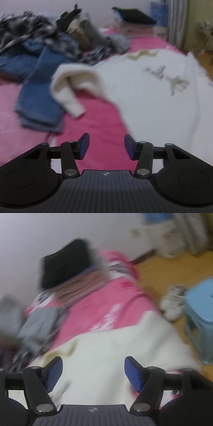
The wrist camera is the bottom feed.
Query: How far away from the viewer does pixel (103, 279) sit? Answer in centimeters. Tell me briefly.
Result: The range from the camera to pixel (103, 279) is 63.9 centimetres.
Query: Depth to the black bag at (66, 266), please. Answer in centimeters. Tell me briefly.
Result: The camera sees the black bag at (66, 266) at a depth of 59.8 centimetres.
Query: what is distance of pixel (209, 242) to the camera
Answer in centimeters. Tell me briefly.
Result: From the viewpoint of this photo, pixel (209, 242) is 122.5 centimetres away.
